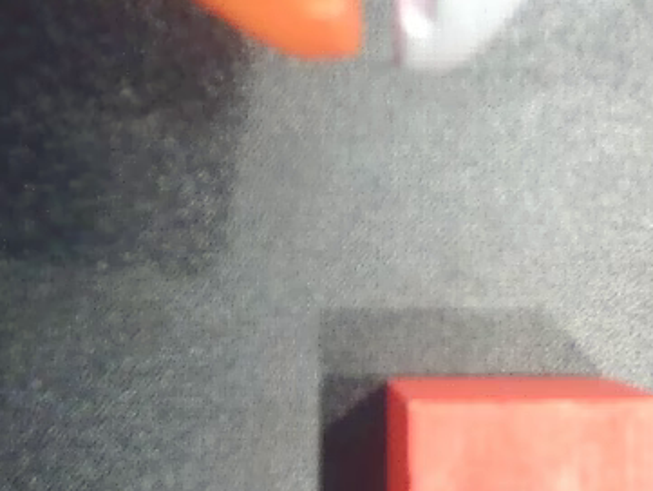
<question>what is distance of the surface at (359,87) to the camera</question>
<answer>9.9 cm</answer>
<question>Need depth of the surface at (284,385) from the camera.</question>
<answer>9.7 cm</answer>
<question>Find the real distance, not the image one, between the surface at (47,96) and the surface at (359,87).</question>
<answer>2.6 cm</answer>
